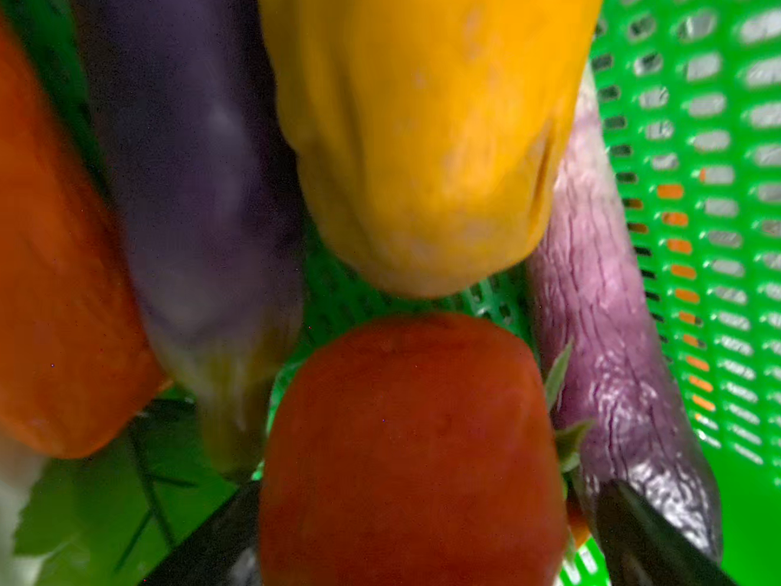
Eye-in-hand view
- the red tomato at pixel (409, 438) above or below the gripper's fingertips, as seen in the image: above
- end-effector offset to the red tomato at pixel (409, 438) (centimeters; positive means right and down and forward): (-0.4, -3.6, -1.3)
